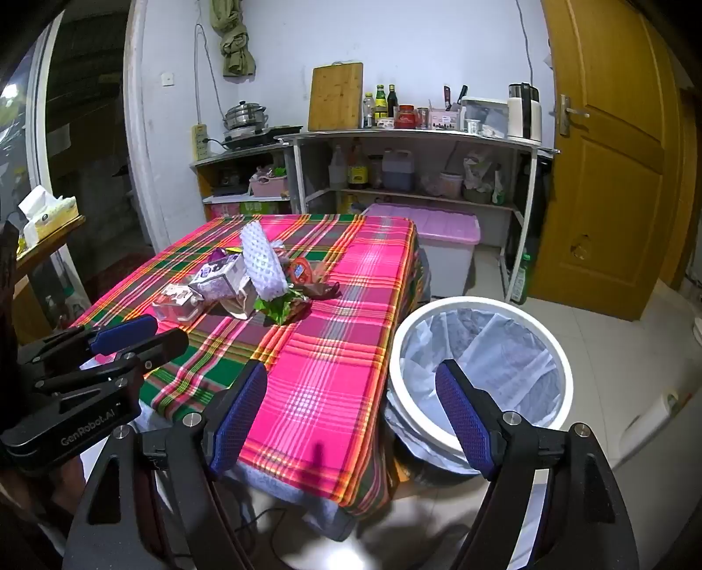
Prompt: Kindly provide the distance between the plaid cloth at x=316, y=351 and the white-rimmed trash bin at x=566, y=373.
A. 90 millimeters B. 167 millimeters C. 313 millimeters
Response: C

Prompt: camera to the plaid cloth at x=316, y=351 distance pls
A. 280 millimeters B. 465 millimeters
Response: A

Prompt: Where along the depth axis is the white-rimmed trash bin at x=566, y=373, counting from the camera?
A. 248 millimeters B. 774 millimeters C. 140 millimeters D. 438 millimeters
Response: A

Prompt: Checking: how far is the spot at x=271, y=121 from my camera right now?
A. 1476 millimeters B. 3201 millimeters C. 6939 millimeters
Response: A

